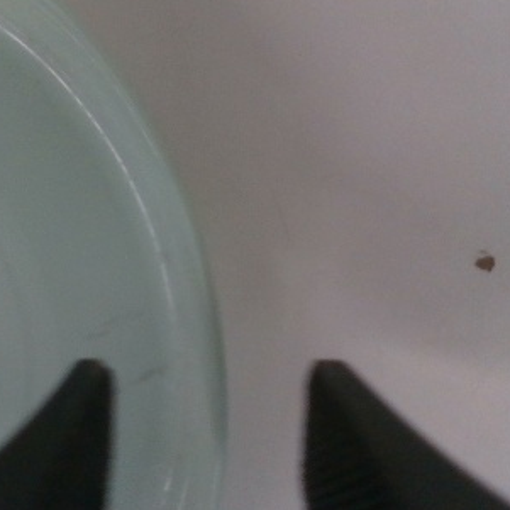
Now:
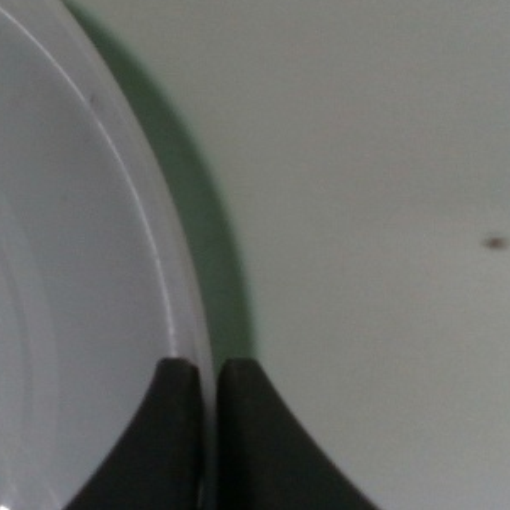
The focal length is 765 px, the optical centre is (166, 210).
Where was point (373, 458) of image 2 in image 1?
hidden
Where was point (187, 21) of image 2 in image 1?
[131, 24]
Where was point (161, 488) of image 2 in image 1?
on the gripper
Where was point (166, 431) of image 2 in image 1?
on the gripper
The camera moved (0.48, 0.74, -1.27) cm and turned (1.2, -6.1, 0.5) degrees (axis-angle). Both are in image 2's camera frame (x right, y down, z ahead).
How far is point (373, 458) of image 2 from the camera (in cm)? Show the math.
Match in image 1: hidden, so can't triangulate
Depth by eye ~ 16.0 cm
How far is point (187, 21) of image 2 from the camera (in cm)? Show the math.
Match in image 1: (131, 24)
Lens distortion: small
Without the rotation = (131, 24) rotated by (-1.2, 6.1, -0.5) degrees = (211, 41)
Disparity in x = 211 - 187 = 24 px
Pixels from centre = 211 - 166 = 45 px
Depth = (focal length * move right - pixels from centre * move ahead) / disparity = (765 * 0.48 - 45 * (-1.27)) / 24 = (367.2 - (-57.15)) / 24 = 424.35 / 24 = 17.7 cm
